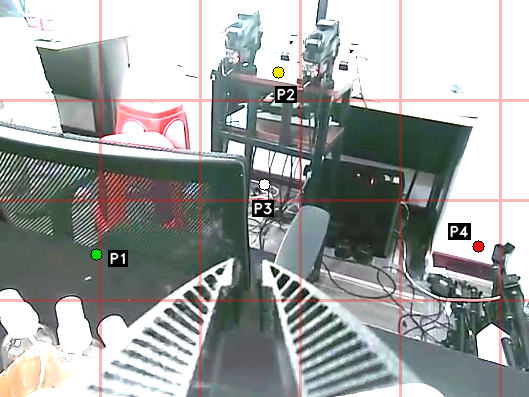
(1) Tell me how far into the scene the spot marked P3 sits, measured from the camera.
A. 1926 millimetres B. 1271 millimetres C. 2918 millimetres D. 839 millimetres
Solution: A
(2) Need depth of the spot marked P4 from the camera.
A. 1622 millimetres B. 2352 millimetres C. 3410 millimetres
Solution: A
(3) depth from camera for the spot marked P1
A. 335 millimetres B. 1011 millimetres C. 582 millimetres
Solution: C
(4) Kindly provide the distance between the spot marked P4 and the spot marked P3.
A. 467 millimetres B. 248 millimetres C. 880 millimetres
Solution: C
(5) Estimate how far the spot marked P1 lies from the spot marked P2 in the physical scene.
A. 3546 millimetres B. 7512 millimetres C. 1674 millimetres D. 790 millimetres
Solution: D
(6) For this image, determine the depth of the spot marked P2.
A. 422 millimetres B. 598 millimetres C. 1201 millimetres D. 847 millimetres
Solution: C
